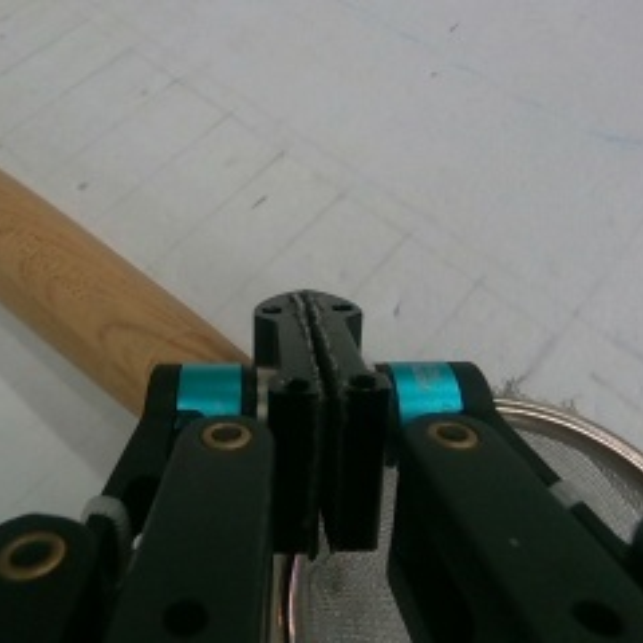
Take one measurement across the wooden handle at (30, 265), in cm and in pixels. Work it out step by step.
Physical size ≈ 2.3 cm
Endpoints: (4, 300), (68, 218)
Size in the image = √((68 - 4)² + (300 - 218)²) = 104 px
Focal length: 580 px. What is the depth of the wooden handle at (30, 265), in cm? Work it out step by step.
Distance from the camera = focal length · physical size / size in the image = 580 · 2.3 / 104 = 12.8 cm
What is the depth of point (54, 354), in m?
0.126
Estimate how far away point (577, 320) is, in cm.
12.9
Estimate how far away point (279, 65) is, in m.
0.167
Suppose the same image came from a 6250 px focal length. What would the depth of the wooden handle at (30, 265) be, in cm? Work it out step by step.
Distance from the camera = focal length · physical size / size in the image = 6250 · 2.3 / 104 = 138.2 cm
